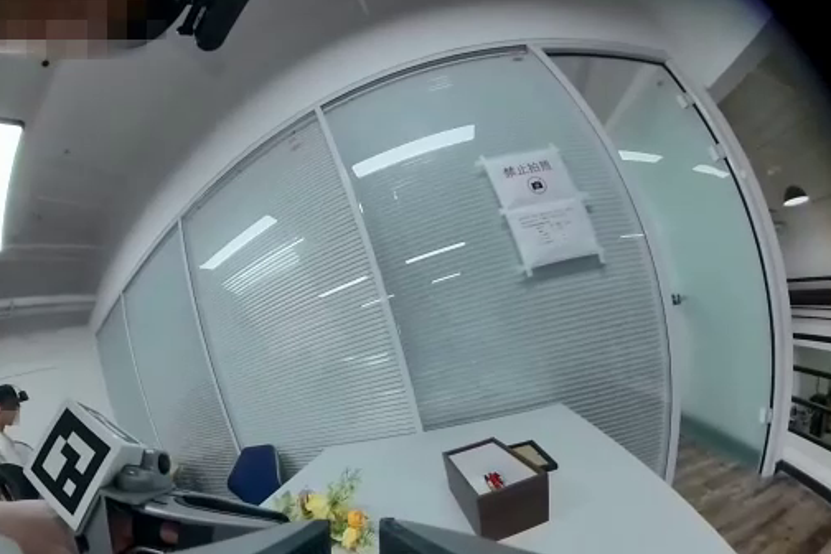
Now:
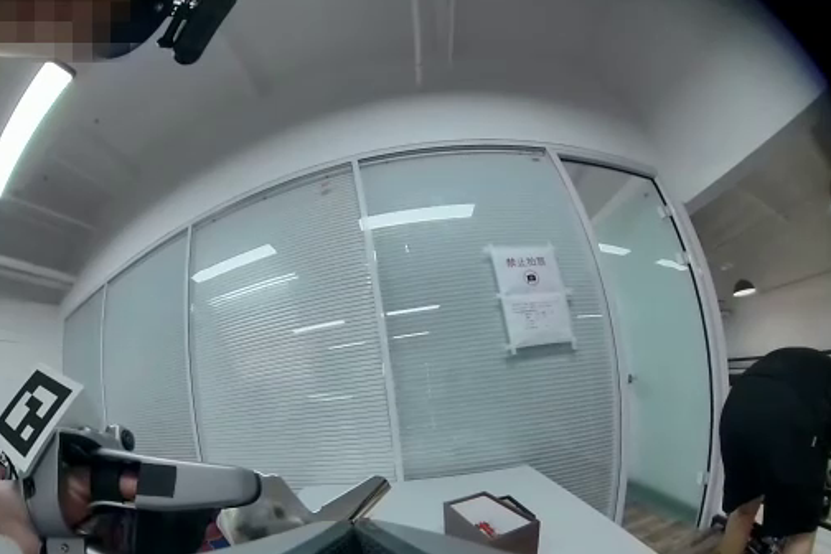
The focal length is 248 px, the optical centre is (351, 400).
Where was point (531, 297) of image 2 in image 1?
[541, 207]
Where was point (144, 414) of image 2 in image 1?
[181, 403]
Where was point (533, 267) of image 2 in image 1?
[537, 174]
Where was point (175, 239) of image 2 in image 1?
[170, 235]
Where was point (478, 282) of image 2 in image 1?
[476, 202]
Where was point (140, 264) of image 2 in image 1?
[147, 269]
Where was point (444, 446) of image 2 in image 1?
[463, 390]
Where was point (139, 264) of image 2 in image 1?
[146, 269]
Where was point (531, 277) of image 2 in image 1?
[537, 185]
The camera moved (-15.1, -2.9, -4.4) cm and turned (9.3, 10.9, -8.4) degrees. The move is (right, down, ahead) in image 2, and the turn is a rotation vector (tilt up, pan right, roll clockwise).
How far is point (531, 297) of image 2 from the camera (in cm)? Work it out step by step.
In image 1: (541, 207)
Lens distortion: too large to triangulate
Depth by eye ≈ 90.3 cm
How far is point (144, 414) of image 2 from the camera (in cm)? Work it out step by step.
In image 1: (181, 403)
Lens distortion: too large to triangulate
Depth by eye ≈ 139.6 cm
